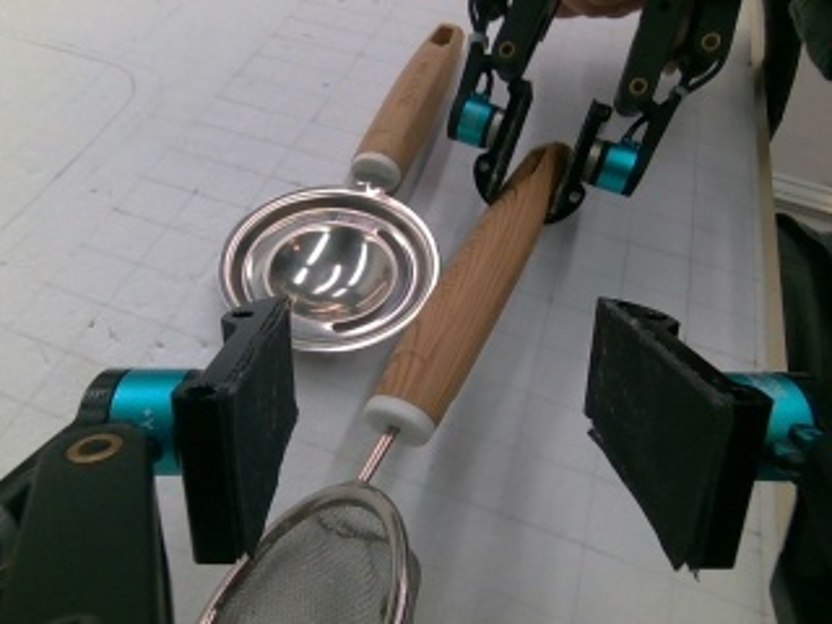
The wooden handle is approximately 18mm in width.
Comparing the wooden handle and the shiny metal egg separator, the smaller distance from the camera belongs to the wooden handle.
